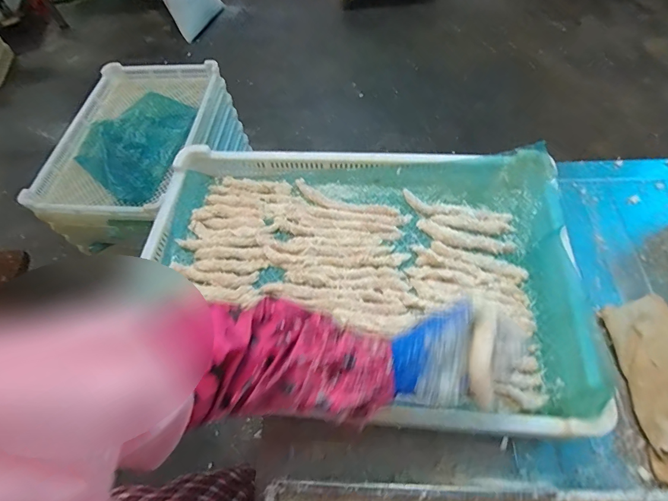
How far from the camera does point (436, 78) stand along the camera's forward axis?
2.176m

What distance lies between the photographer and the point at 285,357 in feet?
1.063

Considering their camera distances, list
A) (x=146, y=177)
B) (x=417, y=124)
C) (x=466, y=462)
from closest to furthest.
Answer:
(x=466, y=462) < (x=146, y=177) < (x=417, y=124)

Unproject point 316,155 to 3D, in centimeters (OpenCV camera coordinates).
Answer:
(-2.8, -15.6, 63.3)

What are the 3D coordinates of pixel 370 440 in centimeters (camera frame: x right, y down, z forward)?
(4.9, 25.2, 51.0)

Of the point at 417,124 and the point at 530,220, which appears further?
the point at 417,124

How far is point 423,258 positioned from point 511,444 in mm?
264

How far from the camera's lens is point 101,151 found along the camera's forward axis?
1170 millimetres

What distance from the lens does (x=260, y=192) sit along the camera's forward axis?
63.9 cm

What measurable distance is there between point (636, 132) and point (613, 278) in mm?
1838

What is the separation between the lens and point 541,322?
1.623 ft

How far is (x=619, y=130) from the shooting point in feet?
6.344

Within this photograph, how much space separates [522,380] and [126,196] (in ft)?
3.406

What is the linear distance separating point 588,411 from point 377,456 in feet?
0.830

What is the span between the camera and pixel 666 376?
1.573 ft

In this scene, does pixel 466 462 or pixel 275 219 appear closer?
pixel 466 462

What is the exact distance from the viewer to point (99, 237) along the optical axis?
1.154m

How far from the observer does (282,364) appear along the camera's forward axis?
0.323 meters

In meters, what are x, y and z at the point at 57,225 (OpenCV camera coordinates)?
(-0.793, -0.071, 1.114)

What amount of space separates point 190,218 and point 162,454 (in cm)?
38.9

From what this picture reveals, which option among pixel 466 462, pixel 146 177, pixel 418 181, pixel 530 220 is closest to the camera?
pixel 466 462

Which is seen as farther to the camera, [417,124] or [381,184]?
[417,124]

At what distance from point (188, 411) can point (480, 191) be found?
19.91 inches
